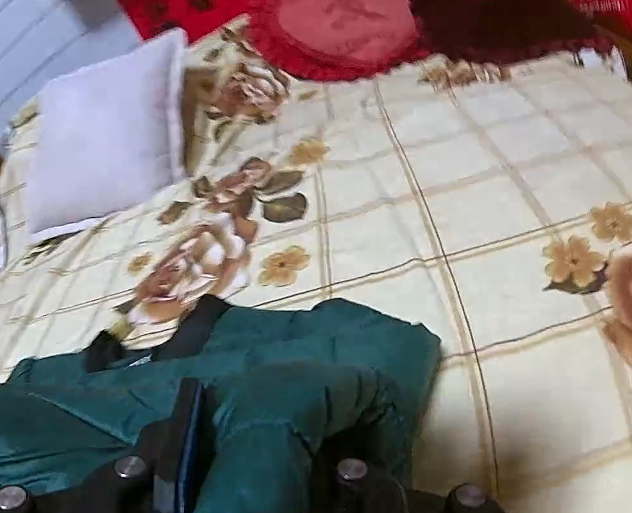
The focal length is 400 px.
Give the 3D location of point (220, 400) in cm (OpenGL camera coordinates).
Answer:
(-2.5, -3.8, -9.8)

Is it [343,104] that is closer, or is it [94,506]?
[94,506]

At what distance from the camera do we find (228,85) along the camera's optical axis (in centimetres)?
80.8

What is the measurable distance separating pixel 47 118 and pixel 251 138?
1.498ft

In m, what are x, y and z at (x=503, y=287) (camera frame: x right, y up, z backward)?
(0.148, -0.021, -0.283)

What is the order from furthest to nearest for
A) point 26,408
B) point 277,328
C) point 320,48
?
1. point 320,48
2. point 277,328
3. point 26,408

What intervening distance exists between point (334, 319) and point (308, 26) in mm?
744

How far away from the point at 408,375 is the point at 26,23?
1.206 m

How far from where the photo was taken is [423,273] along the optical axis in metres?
0.320

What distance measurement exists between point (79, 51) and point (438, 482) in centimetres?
116.4

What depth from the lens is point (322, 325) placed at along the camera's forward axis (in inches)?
10.57

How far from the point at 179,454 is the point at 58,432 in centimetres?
10.0

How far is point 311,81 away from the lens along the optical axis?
82.6 cm

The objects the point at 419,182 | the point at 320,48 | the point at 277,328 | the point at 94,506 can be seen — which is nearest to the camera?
the point at 94,506

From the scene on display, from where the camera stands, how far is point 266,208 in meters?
0.468

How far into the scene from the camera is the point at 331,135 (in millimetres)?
546

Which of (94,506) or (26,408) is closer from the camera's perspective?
(94,506)

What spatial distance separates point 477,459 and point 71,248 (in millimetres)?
670

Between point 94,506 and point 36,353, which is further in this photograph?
point 36,353

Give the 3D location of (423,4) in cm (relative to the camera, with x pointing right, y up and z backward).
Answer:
(26.0, 54.1, -70.5)

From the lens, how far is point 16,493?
0.052 meters

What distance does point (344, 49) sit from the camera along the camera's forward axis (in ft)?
2.507

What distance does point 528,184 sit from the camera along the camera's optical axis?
349mm
